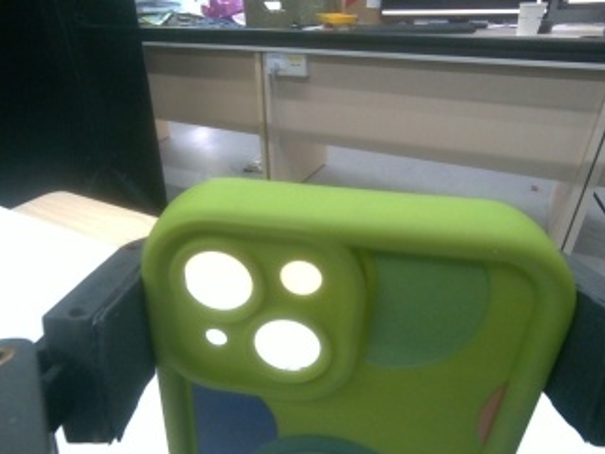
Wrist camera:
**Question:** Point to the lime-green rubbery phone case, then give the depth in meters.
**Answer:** [424, 284], 0.07 metres

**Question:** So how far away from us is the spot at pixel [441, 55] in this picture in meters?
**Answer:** Approximately 1.16 metres

